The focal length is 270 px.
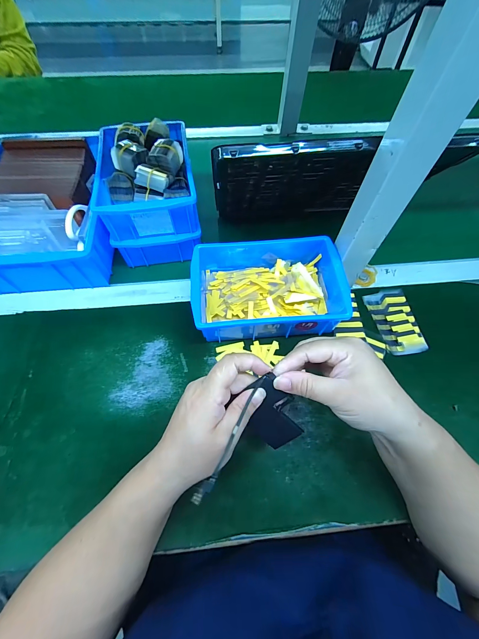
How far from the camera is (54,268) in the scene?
377mm

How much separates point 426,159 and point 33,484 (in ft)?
1.707

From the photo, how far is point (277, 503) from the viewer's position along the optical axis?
0.289m

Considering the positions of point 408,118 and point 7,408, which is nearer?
point 408,118

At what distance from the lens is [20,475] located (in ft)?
0.986

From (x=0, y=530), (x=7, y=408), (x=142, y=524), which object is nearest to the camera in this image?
(x=142, y=524)

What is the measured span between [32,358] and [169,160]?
0.327 meters

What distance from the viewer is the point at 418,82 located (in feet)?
0.706

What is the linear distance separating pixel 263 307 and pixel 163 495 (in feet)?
0.820

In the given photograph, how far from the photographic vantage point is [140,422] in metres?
0.329

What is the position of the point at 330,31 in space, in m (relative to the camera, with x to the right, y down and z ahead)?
(0.302, -0.950, 0.884)

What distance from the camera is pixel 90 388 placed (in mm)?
348

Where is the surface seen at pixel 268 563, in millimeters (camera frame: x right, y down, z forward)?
(26, 219, 241)

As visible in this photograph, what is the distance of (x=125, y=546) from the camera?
205 millimetres

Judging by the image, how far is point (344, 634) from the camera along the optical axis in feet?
0.582

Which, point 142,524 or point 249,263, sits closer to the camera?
point 142,524

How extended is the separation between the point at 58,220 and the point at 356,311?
47.2 cm

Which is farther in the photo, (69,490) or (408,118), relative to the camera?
(69,490)

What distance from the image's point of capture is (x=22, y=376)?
0.352 m

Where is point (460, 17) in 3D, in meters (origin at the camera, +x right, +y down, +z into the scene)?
(0.144, -0.197, 0.174)

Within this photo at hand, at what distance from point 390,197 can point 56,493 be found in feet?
1.565

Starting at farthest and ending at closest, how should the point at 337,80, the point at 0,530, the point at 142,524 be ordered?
the point at 337,80 > the point at 0,530 > the point at 142,524

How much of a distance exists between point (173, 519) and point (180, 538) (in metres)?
0.018
